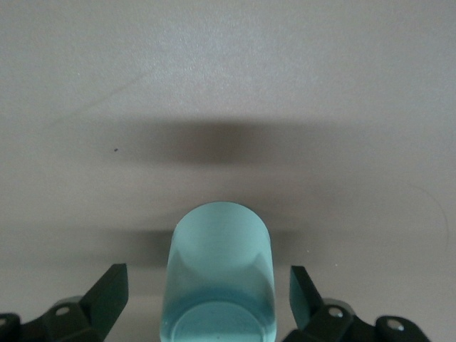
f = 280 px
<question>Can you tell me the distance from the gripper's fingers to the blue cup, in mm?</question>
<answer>47 millimeters</answer>
